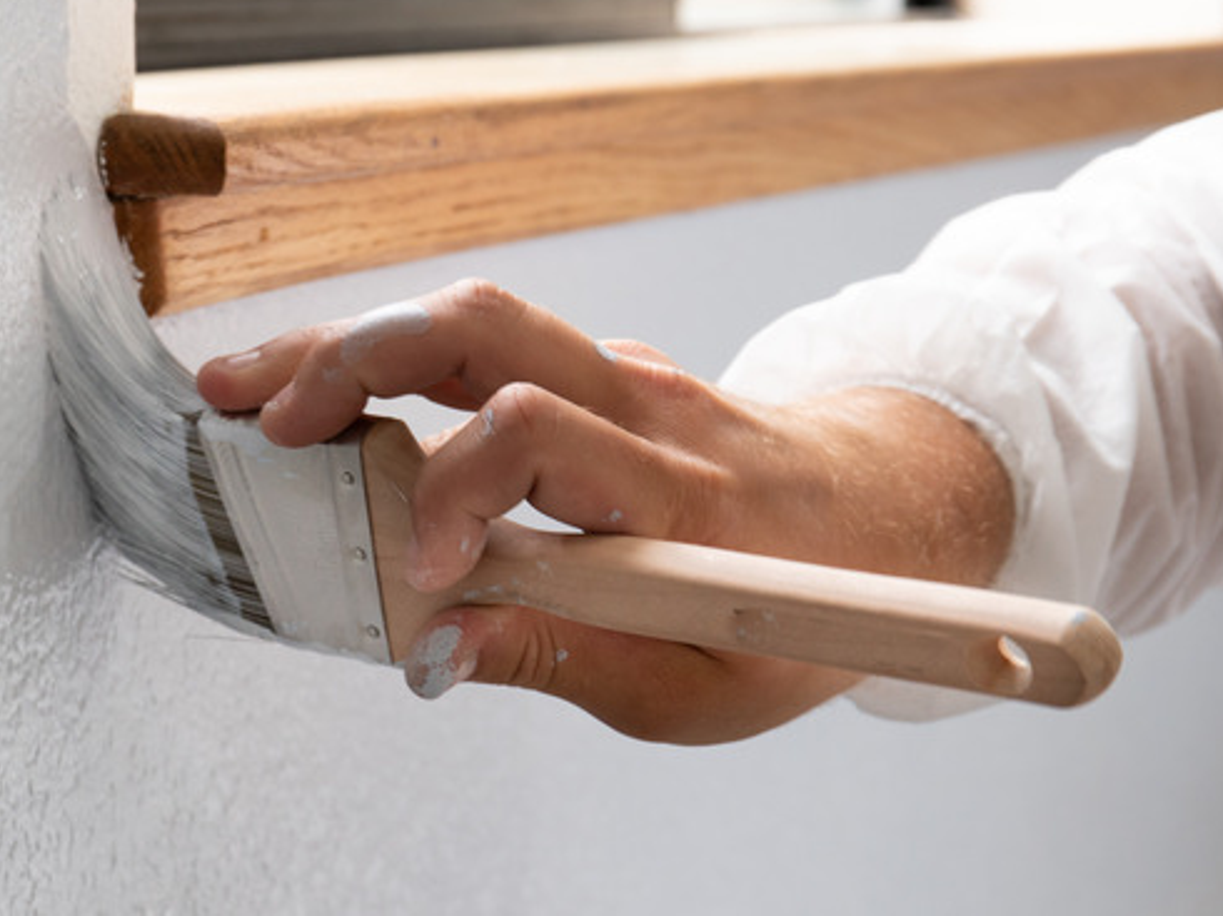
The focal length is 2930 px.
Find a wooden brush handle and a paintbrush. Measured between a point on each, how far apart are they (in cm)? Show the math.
Wooden brush handle: pixel (745, 602), depth ≈ 60.1 cm
Paintbrush: pixel (358, 530), depth ≈ 66.1 cm
Offset in the image plane ≈ 8.4 cm
Depth offset = 66.1 - 60.1 = 6.0 cm
Distance = √(offset in the image plane² + depth offset²) = √(8.4² + 6.0²) = 10.3 cm
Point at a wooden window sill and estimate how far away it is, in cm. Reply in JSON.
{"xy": [600, 131], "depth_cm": 88.6}
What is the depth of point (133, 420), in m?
0.67
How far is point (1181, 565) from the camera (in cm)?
88.1
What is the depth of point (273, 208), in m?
0.74
